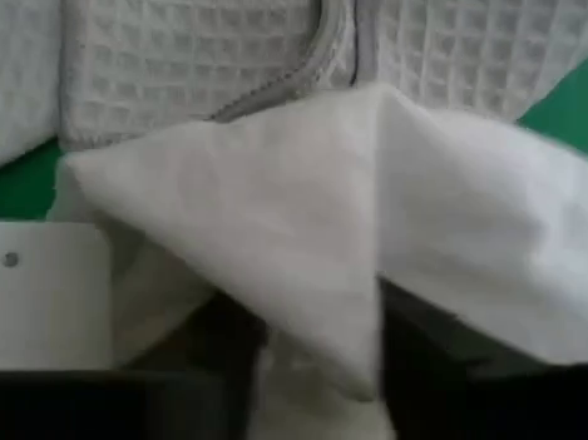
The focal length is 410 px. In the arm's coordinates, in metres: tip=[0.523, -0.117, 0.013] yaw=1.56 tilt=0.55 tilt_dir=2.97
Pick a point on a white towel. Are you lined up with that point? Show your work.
White towel: at (322, 260)
Where the gripper would land: (309, 285)
Gap right in the picture ~ -0.003 m
Gap up in the picture ~ 0.004 m
Picture right, in the arm's axes = (cos(yaw), sin(yaw)) = (cos(1.56), sin(1.56)) = (0.011, 1.000)
Picture up, in the arm's axes = (-sin(yaw), cos(yaw)) = (-1.000, 0.011)
Move = gap right * picture right + gap up * picture up = -0.003 * (0.011, 1.000) + 0.004 * (-1.000, 0.011) = (-0.004, -0.003) m
Goal = tip + move = (0.523, -0.117) + (-0.004, -0.003) = (0.519, -0.120) m
Distance to move = sqrt((-0.004)**2 + (-0.003)**2) = 0.005 m
Lined up (within 0.02 m)? 0.005 < 0.02, so yes
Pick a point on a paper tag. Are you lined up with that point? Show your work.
Paper tag: at (6, 290)
Where the gripper would land: (309, 285)
Gap right in the picture ~ -0.066 m
Gap up in the picture ~ -0.002 m
Picture right, in the arm's axes = (cos(yaw), sin(yaw)) = (cos(1.56), sin(1.56)) = (0.011, 1.000)
Picture up, in the arm's axes = (-sin(yaw), cos(yaw)) = (-1.000, 0.011)
Move = gap right * picture right + gap up * picture up = -0.066 * (0.011, 1.000) + (-0.002) * (-1.000, 0.011) = (0.001, -0.066) m
Goal = tip + move = (0.523, -0.117) + (0.001, -0.066) = (0.524, -0.183) m
Distance to move = sqrt(0.001**2 + (-0.066)**2) = 0.066 m
Lined up (within 0.02 m)? 0.066 >= 0.02, so no
